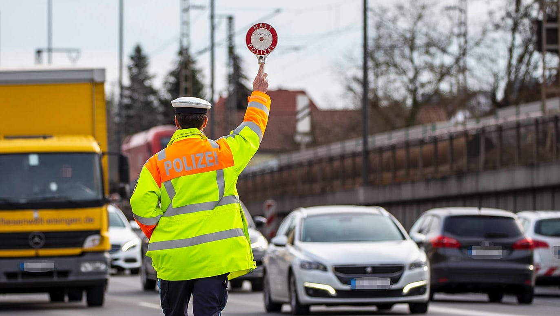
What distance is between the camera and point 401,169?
36.8 m

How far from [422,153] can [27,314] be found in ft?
67.5

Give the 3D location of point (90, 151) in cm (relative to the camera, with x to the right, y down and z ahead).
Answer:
(-279, -10, 1716)

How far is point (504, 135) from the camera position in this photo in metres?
29.3

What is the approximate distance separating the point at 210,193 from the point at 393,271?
8.53 metres

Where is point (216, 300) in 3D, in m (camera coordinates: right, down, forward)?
(-0.34, 0.76, 6.23)

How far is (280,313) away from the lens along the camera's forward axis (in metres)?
15.9

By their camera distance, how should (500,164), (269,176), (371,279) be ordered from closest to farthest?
(371,279), (500,164), (269,176)

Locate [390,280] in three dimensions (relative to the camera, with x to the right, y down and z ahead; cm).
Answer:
(137, 152, 1450)

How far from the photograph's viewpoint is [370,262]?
14.5 meters

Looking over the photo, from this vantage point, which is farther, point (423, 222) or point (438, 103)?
point (438, 103)

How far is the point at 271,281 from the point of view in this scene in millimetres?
16297

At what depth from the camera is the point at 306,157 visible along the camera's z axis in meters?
58.7

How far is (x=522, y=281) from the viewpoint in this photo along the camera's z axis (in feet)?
57.7

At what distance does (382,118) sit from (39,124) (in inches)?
1809

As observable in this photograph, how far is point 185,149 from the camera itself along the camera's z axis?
6363 millimetres

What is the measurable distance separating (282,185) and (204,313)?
42281mm

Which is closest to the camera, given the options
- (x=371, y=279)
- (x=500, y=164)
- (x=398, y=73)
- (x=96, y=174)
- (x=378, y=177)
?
(x=371, y=279)

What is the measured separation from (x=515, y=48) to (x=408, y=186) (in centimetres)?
1426

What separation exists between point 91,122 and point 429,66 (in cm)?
4212

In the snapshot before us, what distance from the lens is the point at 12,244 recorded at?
16.7 m

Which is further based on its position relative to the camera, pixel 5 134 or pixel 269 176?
pixel 269 176

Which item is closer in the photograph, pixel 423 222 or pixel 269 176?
pixel 423 222
